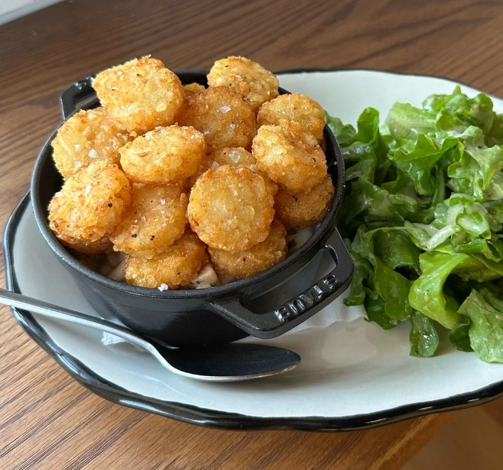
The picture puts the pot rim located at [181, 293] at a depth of twenty-eight centimetres.
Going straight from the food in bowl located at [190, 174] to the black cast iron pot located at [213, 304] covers five centimetres.
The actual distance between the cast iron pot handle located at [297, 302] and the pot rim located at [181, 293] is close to four centimetres.
